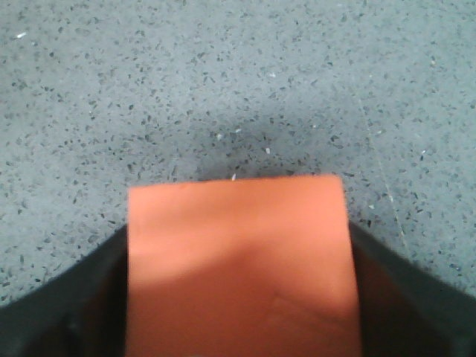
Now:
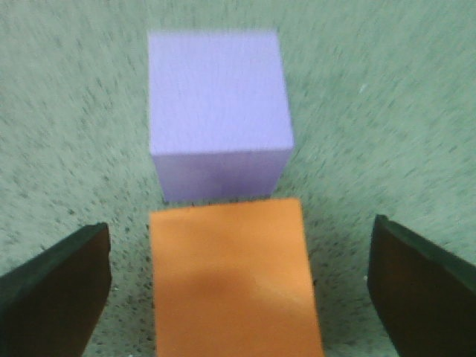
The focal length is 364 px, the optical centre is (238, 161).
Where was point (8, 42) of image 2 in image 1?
out of view
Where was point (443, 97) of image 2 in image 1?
[137, 34]
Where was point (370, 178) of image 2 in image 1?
[1, 162]
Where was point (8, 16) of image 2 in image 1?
out of view
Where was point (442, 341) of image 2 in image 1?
on the gripper
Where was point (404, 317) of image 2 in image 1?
on the gripper
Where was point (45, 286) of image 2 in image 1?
on the gripper
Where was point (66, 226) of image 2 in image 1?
out of view
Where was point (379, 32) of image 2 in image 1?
out of view
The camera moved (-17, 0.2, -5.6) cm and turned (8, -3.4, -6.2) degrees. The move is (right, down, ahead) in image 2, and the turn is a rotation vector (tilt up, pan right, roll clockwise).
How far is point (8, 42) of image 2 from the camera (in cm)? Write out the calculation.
Same point in image 1: out of view, so can't triangulate
Estimated depth ~ 23.9 cm
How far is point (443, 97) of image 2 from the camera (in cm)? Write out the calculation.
Same point in image 1: (137, 34)
Lens distortion: small
Without the rotation = (137, 34) rotated by (-8, 3.4, 6.2) degrees = (174, 82)
Shift in x = 174 - 443 = -269 px
Pixels from centre = 174 - 238 = -64 px
Depth = (focal length * move right - pixels from centre * move ahead) / shift = (364 * (-17) - (-64) * (-5.6)) / (-269) = (-6188 - 358.4) / (-269) = -6546.4 / (-269) = 24.3 cm
